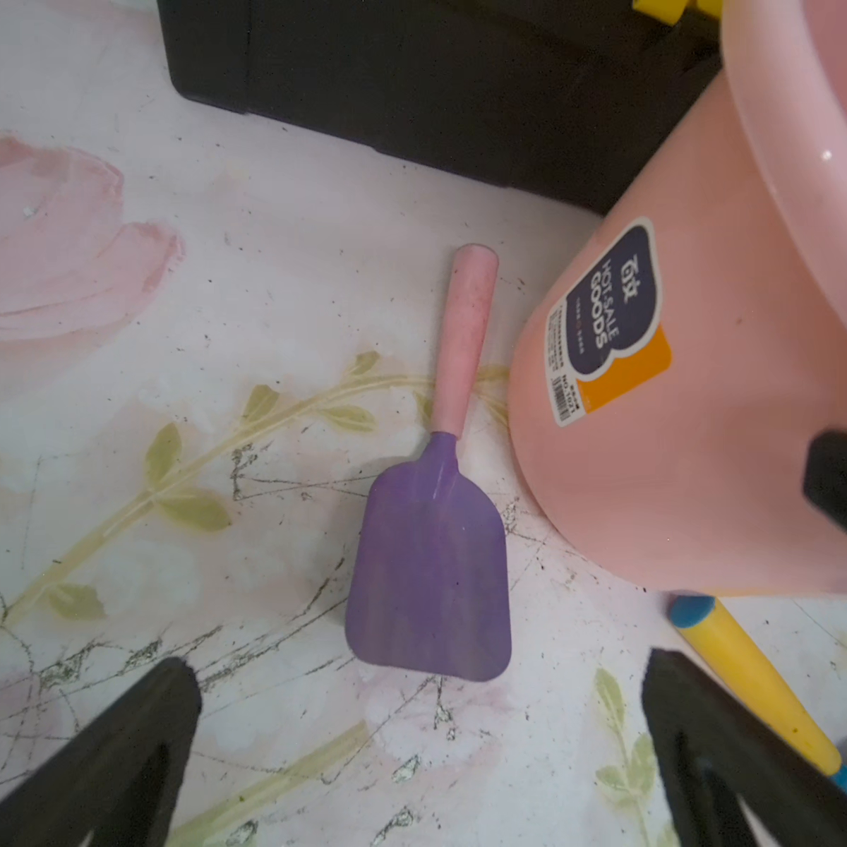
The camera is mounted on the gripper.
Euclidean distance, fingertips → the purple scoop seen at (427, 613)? Roughly 113 mm.
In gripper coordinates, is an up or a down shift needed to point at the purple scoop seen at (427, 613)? Down.
